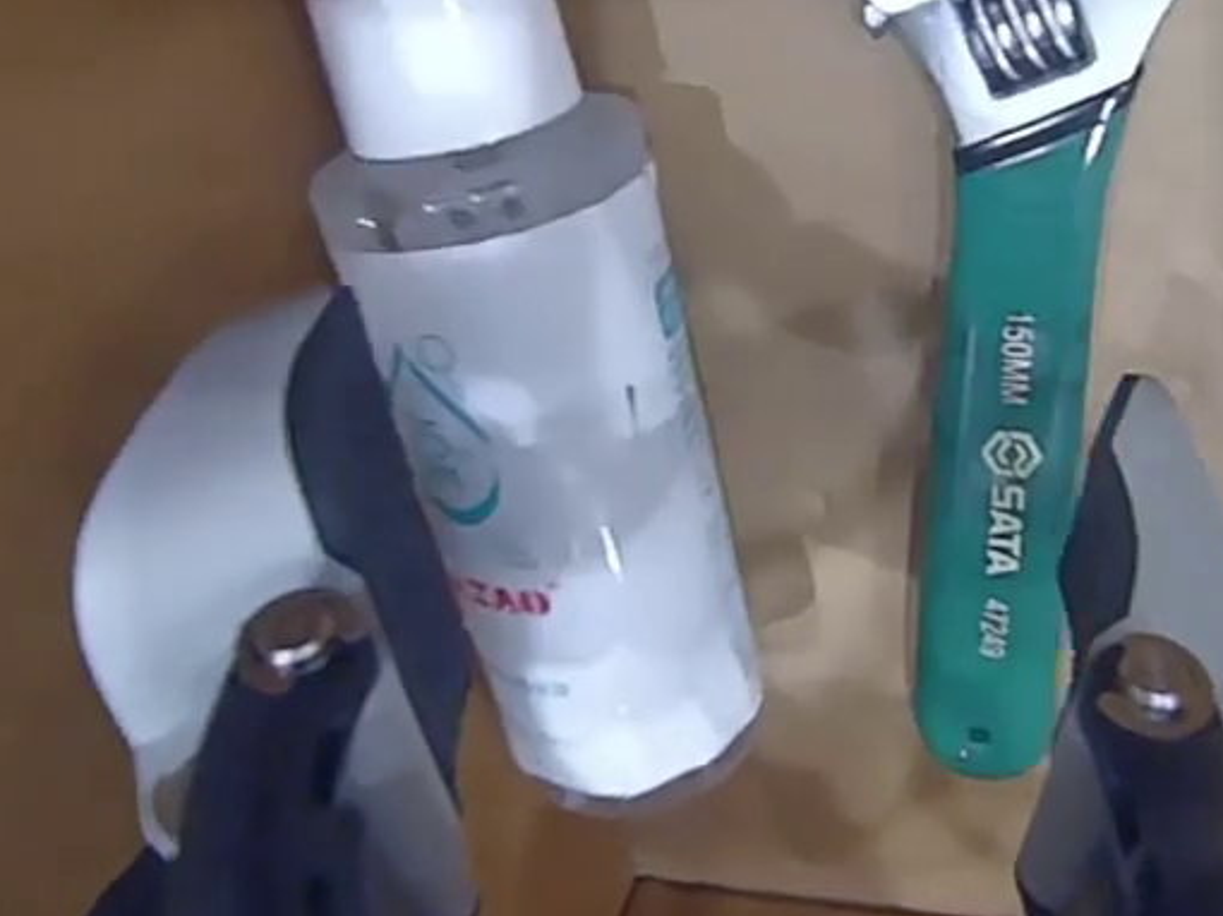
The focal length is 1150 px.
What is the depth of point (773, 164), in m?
0.154
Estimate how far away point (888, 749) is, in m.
0.205
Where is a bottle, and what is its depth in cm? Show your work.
Location: (492, 200)
Edges: (344, 282), (654, 174)
Span in pixels = √((654 - 344)² + (282 - 174)²) = 328 px
Actual span ≈ 3.8 cm
Distance = focal length × actual span / span in pixels = 1150 × 3.8 / 328 = 13.3 cm
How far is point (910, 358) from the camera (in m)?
0.163
